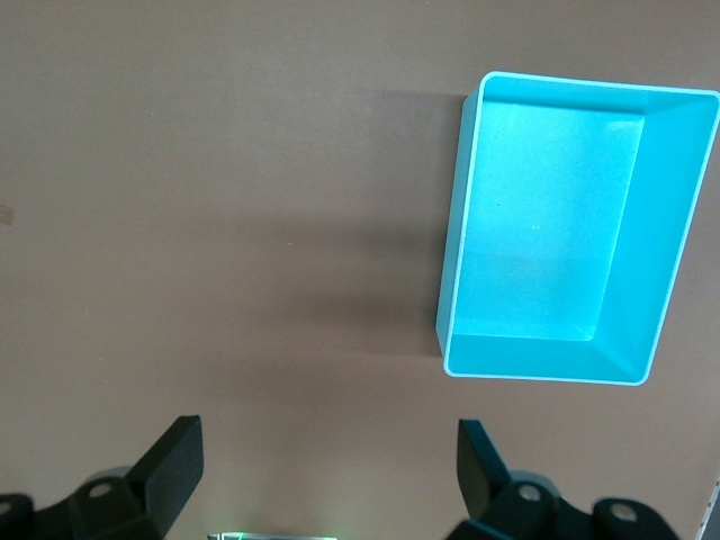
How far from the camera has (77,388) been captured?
58.9 cm

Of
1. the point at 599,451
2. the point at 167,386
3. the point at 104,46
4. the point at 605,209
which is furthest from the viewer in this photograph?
the point at 599,451

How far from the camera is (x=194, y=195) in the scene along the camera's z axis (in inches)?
20.74

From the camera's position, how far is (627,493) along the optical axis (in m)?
0.661

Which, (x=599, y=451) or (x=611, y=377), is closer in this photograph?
(x=611, y=377)

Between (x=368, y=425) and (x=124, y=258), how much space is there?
1.295 ft

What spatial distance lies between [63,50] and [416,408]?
2.021 feet

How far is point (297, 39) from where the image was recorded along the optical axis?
1.594 ft

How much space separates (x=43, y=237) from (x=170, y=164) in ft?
0.618

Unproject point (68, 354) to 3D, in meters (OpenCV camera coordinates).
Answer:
(-0.394, 0.111, 0.576)

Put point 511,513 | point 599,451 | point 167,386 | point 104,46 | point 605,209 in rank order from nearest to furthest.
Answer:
point 511,513
point 104,46
point 605,209
point 167,386
point 599,451

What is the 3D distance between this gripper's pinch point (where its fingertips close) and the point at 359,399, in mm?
458

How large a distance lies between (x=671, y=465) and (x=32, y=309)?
3.049 ft

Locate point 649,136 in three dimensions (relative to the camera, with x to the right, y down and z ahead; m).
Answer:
(0.340, -0.160, 0.511)

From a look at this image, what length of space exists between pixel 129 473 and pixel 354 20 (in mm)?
500

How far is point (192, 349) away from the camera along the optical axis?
1.899 feet

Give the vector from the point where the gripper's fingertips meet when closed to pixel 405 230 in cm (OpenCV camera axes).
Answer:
(6.4, -11.2, 38.2)

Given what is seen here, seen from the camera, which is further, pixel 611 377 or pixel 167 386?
pixel 167 386

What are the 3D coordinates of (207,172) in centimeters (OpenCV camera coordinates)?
(-18.6, -11.9, 52.0)

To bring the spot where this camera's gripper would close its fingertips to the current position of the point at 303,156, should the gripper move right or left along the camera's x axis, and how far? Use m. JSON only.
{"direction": "left", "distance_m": 0.060}

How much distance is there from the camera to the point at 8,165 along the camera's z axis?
1.679 feet

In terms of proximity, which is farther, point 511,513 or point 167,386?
point 167,386

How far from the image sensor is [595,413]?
2.042 feet

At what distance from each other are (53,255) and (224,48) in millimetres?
332

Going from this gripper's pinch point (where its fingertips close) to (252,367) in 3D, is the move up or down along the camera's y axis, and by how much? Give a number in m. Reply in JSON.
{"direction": "down", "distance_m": 0.070}

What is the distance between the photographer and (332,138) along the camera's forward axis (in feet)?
1.689

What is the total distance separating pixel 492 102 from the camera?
0.509 meters
